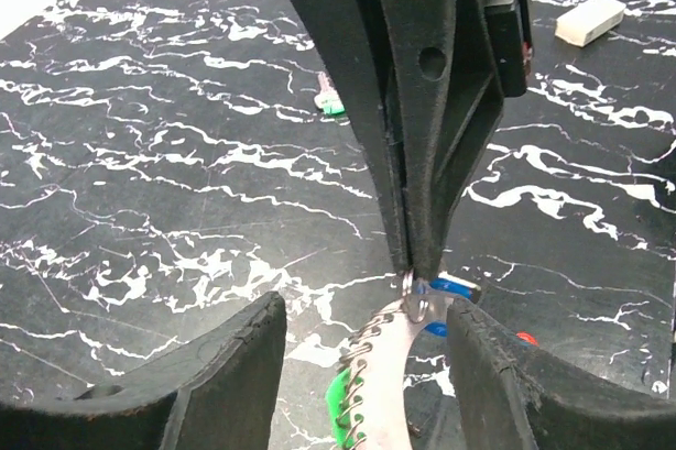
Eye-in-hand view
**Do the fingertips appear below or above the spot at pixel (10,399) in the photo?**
In the photo, the fingertips are above the spot at pixel (10,399).

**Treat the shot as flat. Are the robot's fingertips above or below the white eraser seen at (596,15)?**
The robot's fingertips appear below the white eraser seen at (596,15) in the shot.

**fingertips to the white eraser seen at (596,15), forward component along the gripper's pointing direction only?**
Roughly 34.1 centimeters ahead of the tips.

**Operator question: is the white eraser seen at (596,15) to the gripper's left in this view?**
no

